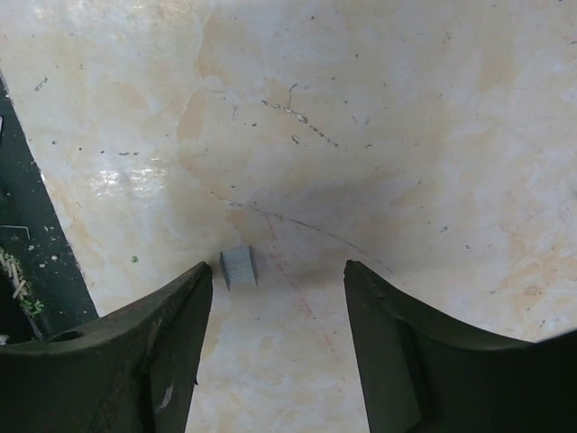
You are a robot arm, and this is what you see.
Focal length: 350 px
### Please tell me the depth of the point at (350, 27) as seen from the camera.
0.116 m

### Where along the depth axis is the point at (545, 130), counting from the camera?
0.140 m

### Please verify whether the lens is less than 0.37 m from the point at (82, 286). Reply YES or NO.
YES

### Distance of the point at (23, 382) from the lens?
0.045 m

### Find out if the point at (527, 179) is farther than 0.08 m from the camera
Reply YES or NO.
YES

